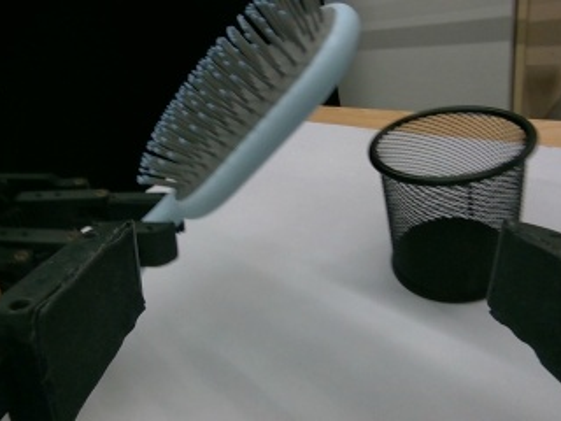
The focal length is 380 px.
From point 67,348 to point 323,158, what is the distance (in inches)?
16.24

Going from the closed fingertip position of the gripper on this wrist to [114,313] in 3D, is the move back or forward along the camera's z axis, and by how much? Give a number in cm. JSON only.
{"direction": "back", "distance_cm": 3.3}

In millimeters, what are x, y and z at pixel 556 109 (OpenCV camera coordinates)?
(1128, -412, 1545)

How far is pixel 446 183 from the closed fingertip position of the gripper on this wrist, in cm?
11.3

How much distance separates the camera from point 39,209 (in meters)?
0.211

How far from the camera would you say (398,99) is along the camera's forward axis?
1.570m

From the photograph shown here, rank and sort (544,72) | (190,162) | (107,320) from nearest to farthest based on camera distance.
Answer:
(107,320), (190,162), (544,72)

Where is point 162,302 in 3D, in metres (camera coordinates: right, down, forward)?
(-0.100, 0.078, 0.323)

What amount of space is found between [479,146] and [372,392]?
16.2 cm

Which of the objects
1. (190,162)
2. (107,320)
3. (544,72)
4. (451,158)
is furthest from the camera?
(544,72)

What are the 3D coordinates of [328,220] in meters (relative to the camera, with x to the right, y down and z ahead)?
(0.045, 0.009, 0.355)

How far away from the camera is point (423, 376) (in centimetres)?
21.2

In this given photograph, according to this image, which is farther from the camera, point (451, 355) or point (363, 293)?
point (363, 293)

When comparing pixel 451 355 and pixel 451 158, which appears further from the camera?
pixel 451 158

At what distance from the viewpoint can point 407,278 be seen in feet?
0.848

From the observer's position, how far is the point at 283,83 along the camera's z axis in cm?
14.6

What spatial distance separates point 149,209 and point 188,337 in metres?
0.121

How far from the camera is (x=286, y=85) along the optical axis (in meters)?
0.145

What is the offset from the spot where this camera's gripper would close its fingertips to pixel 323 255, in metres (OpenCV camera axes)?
(0.027, 0.031, 0.205)

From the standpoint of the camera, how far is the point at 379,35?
58.00 inches

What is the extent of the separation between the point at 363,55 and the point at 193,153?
156.9 centimetres

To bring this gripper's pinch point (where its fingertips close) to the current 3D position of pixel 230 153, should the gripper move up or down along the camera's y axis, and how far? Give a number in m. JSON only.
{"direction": "up", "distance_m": 0.030}

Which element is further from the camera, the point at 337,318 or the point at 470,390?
the point at 337,318

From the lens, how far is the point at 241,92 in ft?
0.515

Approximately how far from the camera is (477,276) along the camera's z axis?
233 mm

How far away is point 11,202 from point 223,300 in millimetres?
160

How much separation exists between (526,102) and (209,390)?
4.907ft
